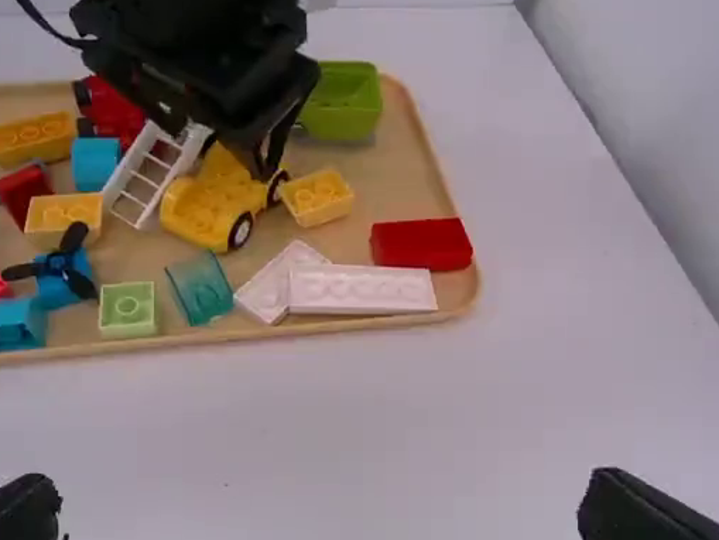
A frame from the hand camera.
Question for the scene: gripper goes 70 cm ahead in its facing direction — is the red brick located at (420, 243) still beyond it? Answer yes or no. no
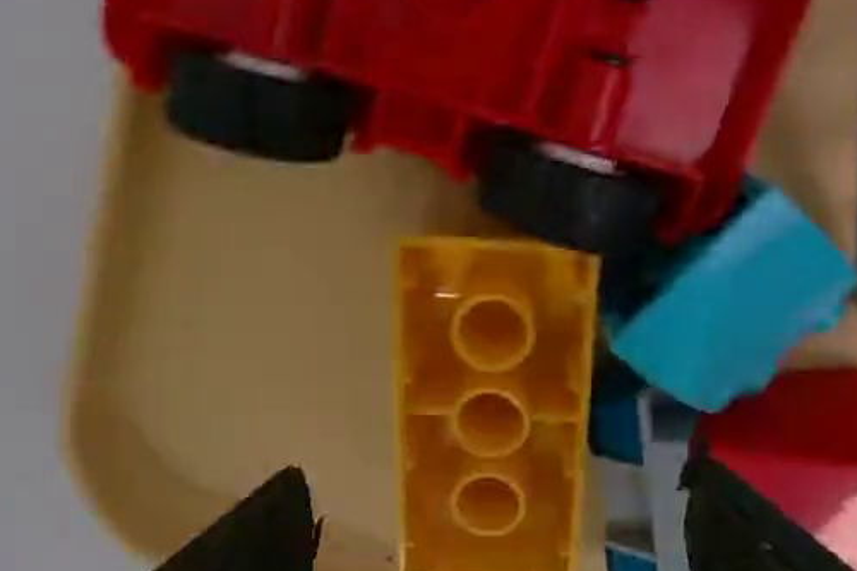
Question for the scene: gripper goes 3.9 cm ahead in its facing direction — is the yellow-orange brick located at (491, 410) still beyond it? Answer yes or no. no
